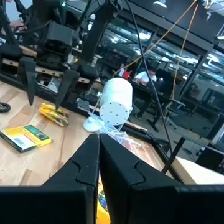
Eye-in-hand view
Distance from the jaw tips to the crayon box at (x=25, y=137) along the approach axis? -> 30.0 centimeters.
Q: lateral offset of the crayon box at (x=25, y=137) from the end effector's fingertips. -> 13.9 centimeters left, more or less.
